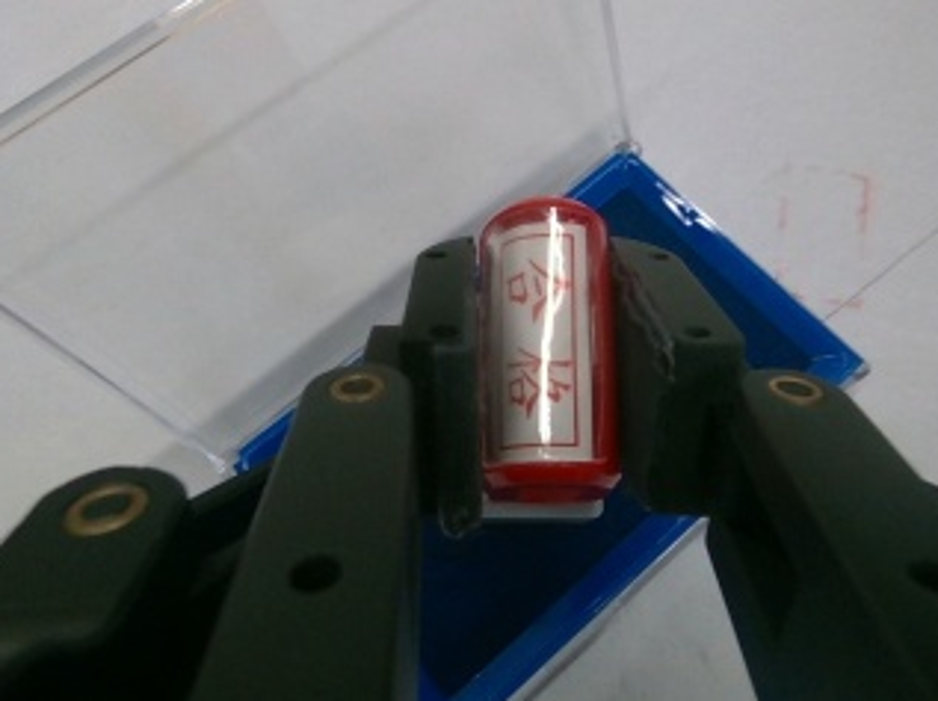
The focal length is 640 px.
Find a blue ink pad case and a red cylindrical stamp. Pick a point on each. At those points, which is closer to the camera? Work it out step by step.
Blue ink pad case: pixel (758, 317), depth ≈ 16.0 cm
Red cylindrical stamp: pixel (545, 356), depth ≈ 9.9 cm
Depths: 9.9 < 16.0
Closer: red cylindrical stamp
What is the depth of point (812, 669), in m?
0.060
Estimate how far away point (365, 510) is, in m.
0.061
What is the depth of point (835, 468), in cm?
6.6
